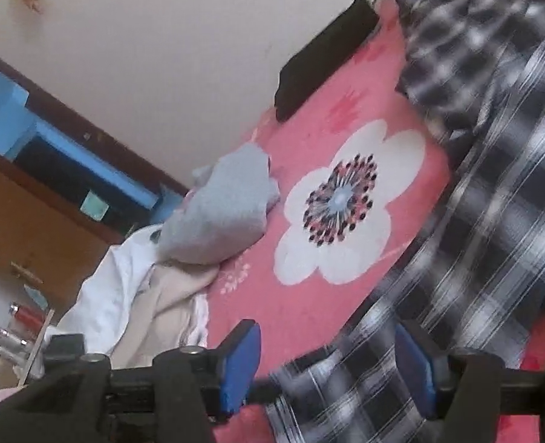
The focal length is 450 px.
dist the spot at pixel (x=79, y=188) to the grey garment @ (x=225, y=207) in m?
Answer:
approximately 2.21 metres
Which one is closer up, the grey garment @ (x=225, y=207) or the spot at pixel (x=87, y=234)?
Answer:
the grey garment @ (x=225, y=207)
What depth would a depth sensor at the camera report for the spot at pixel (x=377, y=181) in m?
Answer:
approximately 0.47 metres
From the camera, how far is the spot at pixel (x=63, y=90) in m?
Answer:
approximately 2.16 metres
